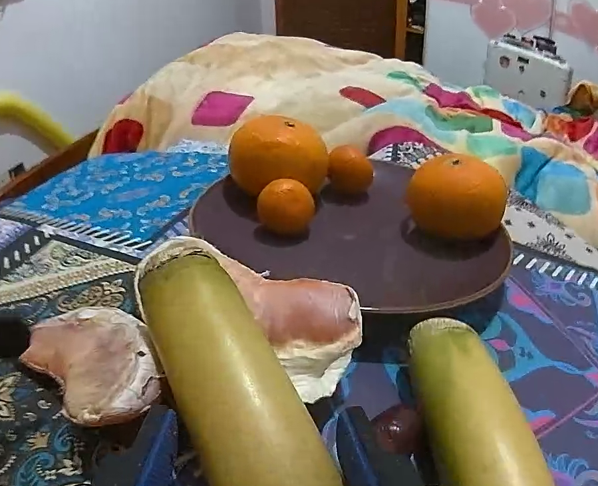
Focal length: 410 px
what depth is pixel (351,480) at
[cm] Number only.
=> 8.9
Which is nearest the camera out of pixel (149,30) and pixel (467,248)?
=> pixel (467,248)
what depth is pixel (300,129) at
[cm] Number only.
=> 26.4
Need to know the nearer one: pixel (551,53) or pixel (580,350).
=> pixel (580,350)
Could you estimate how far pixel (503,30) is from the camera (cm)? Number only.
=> 161.8
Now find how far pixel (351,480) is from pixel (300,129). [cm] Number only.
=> 22.0
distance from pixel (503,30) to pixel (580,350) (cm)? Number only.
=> 199.9
